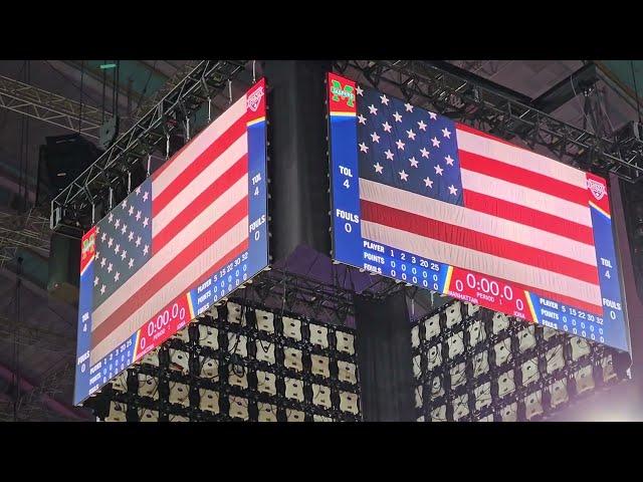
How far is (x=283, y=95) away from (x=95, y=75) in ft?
30.4

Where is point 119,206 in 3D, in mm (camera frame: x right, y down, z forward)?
(-2499, -428, 16172)

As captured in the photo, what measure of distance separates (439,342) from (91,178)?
5.06m

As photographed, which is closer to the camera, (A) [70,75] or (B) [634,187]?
(B) [634,187]

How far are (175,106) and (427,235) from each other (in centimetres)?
389

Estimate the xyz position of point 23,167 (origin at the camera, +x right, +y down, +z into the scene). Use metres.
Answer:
(-5.54, -1.37, 24.38)

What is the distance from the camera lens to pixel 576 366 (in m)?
16.1

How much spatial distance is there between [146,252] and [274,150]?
249cm

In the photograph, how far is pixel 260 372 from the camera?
16.6m

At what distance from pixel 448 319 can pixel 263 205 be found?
5.03m

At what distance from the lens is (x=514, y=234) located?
14516 millimetres

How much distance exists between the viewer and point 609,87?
69.1 ft

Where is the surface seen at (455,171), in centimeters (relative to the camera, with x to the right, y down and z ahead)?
(149, -77, 1451)

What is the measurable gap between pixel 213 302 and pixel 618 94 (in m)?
10.1

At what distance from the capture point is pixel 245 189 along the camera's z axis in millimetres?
13484

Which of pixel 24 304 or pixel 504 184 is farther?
pixel 24 304

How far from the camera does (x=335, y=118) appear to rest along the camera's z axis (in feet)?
45.0

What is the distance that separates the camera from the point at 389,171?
45.3ft

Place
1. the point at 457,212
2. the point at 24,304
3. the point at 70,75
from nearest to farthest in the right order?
the point at 457,212 < the point at 70,75 < the point at 24,304

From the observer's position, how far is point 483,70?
69.7ft

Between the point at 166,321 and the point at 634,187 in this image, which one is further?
the point at 634,187

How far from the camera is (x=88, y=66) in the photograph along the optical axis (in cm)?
2220

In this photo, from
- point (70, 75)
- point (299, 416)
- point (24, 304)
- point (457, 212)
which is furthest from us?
point (24, 304)
